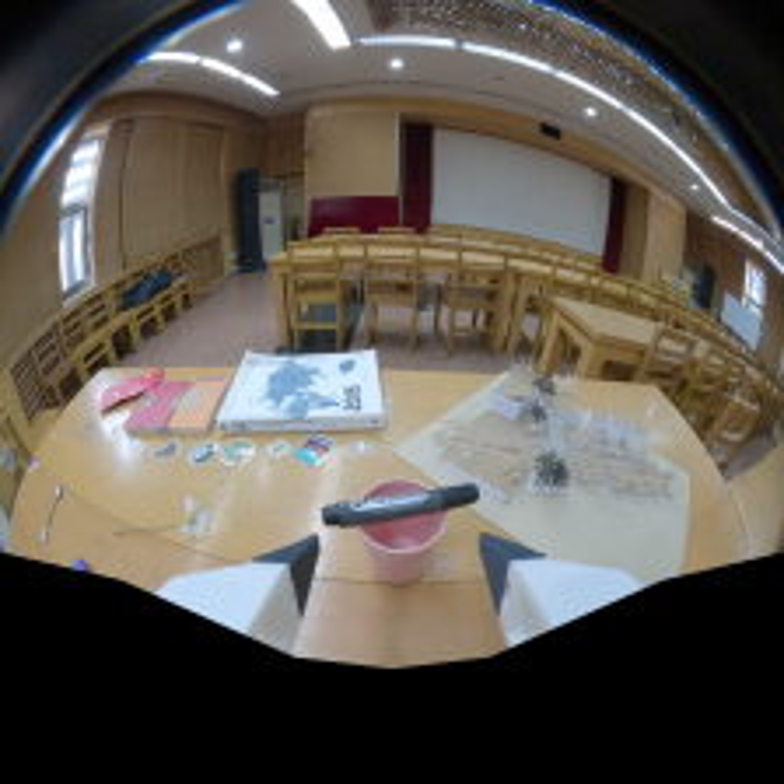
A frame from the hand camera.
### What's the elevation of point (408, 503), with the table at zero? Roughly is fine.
127 mm

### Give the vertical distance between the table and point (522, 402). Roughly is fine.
35 mm

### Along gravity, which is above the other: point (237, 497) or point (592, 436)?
Point (592, 436)

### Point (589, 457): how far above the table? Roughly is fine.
16 mm

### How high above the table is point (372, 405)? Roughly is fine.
31 mm

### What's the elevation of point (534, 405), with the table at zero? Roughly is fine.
33 mm

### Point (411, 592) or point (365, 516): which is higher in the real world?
Point (365, 516)

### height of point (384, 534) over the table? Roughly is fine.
23 mm

